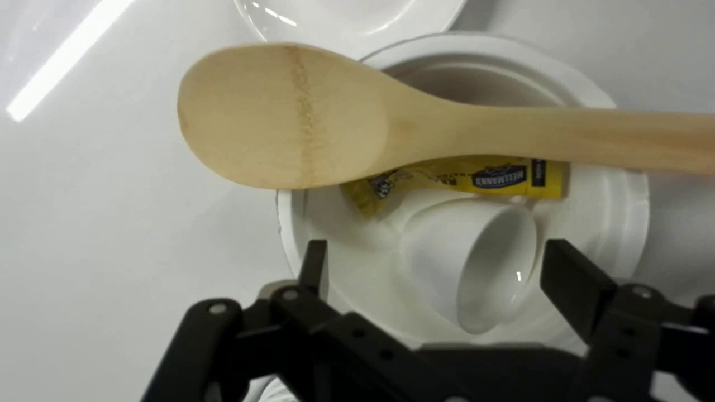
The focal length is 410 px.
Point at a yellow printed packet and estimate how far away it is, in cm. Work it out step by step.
Pixel: (485, 175)
Endpoints: (348, 194), (565, 171)
Apparent size = sqrt((565 - 348)**2 + (194 - 171)**2) = 218 px
Actual size ~ 10.2 cm
Distance from the camera = focal length * actual size / apparent size = 410 * 10.2 / 218 = 19.2 cm
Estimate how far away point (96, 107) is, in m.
0.251
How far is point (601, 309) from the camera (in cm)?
12.4
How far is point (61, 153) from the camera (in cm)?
26.8
